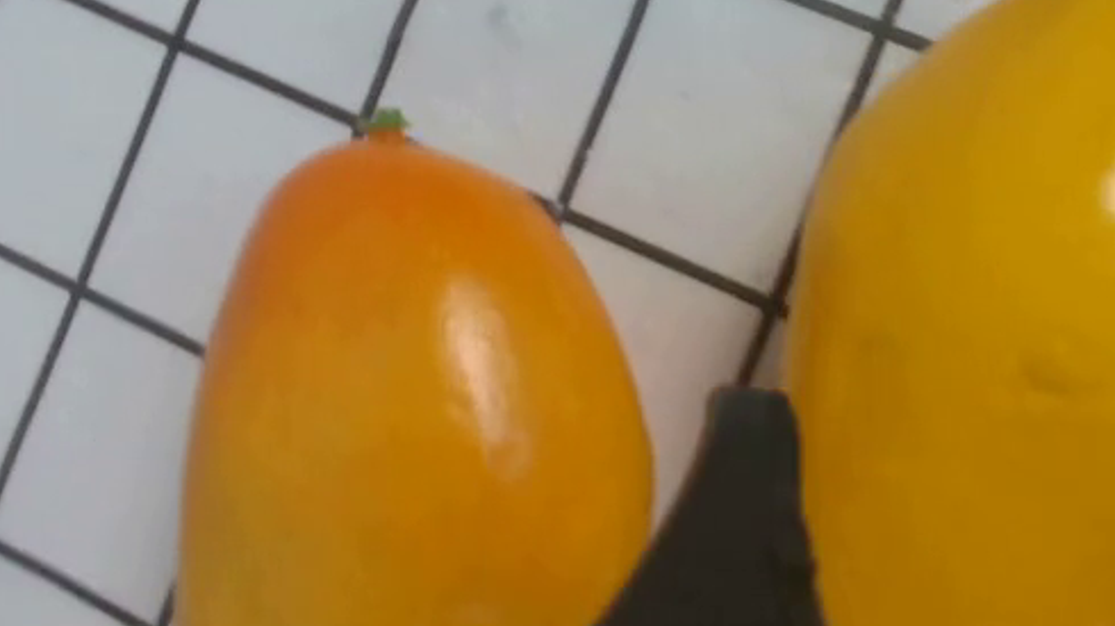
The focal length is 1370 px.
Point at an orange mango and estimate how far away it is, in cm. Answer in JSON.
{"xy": [408, 438], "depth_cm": 17.5}
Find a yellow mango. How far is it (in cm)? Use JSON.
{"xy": [1066, 326], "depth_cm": 15.0}
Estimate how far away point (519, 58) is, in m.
0.239
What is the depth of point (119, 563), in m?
0.251
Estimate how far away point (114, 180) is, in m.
0.257
